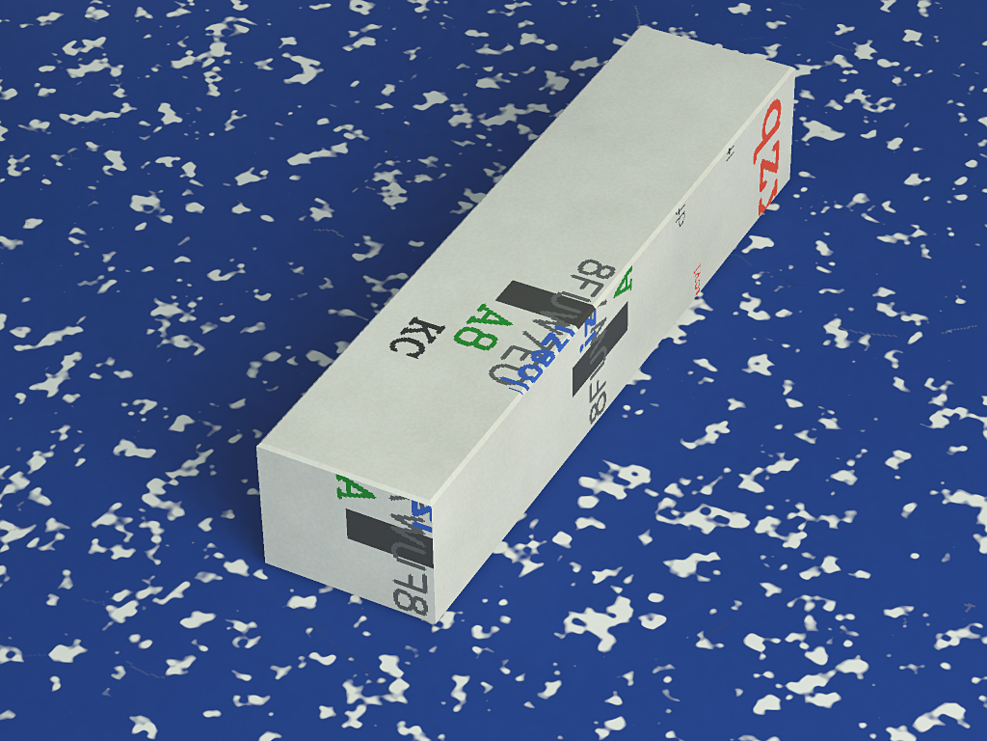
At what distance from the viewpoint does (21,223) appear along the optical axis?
2.659 ft

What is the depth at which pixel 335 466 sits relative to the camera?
0.682 meters

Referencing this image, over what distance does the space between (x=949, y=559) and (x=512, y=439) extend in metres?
0.099

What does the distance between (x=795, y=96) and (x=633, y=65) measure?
67 mm

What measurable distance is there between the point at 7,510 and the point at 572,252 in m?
0.139

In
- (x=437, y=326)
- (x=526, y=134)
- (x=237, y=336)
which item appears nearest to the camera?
(x=437, y=326)

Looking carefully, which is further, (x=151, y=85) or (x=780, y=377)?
(x=151, y=85)

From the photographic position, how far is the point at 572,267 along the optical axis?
2.412 ft

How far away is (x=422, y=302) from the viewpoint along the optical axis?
72.6 cm

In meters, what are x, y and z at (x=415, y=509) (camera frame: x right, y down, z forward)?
(-0.016, 0.029, 0.676)

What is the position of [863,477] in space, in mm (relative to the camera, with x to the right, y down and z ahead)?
(83, 24, 730)

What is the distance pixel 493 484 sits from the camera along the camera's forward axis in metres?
0.701

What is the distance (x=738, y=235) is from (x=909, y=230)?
43 mm

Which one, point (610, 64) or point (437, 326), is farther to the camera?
point (610, 64)

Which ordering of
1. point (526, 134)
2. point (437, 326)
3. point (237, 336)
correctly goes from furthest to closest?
point (526, 134) → point (237, 336) → point (437, 326)

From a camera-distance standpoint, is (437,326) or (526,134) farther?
(526,134)

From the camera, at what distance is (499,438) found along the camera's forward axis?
2.283ft

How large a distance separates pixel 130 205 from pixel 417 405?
5.83 inches

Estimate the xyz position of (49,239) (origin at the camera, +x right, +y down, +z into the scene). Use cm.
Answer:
(-10.9, -3.2, 80.5)

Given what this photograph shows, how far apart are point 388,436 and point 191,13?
0.762 ft

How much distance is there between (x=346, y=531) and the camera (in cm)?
69.0

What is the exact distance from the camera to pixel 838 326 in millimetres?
773

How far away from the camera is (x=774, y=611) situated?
696 millimetres
